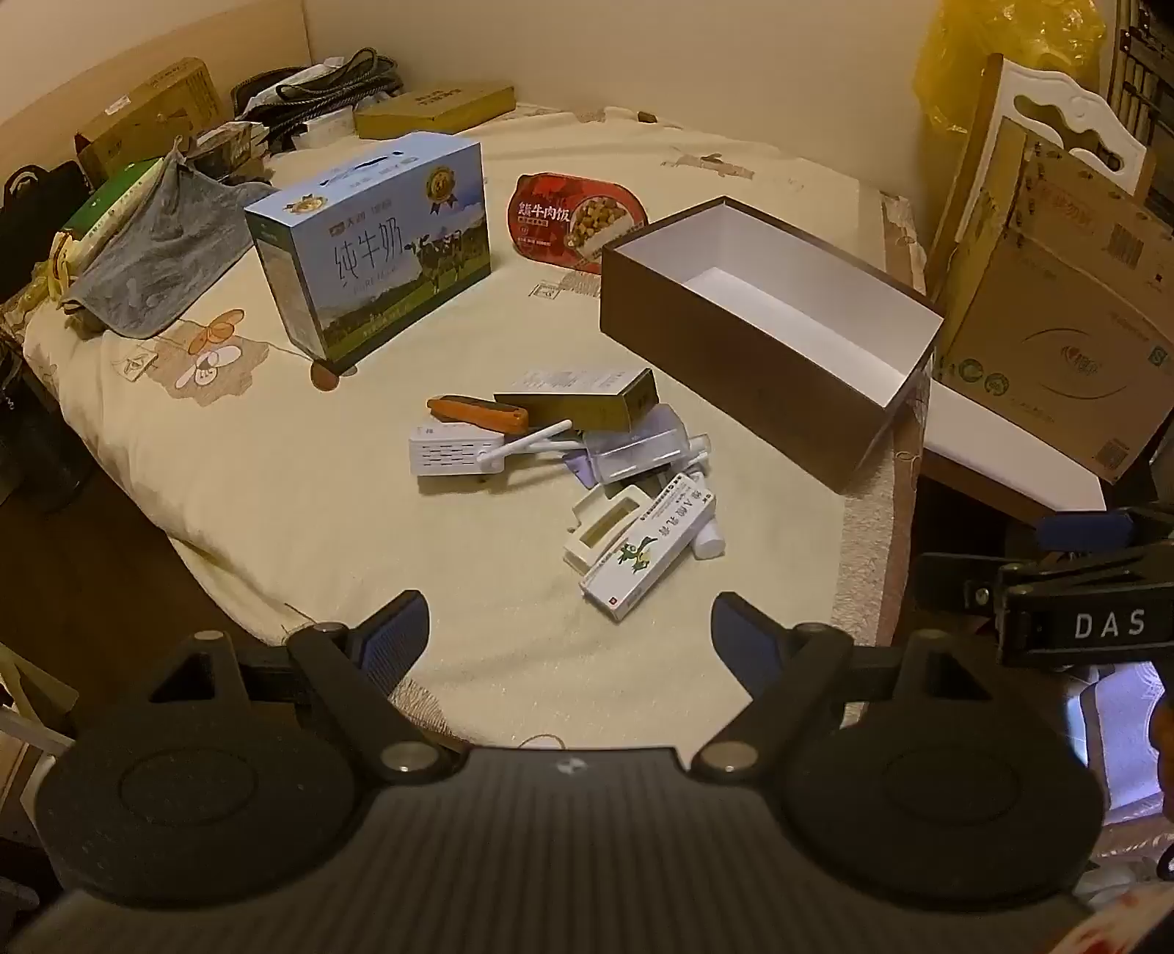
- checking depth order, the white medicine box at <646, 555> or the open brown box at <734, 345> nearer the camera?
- The white medicine box
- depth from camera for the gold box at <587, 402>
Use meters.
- 0.469 meters
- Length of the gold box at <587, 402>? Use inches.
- 5.6 inches
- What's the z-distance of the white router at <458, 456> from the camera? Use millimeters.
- 477 millimeters
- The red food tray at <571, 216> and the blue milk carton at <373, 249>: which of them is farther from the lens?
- The red food tray
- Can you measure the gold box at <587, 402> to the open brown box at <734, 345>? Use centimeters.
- 16.0 centimeters
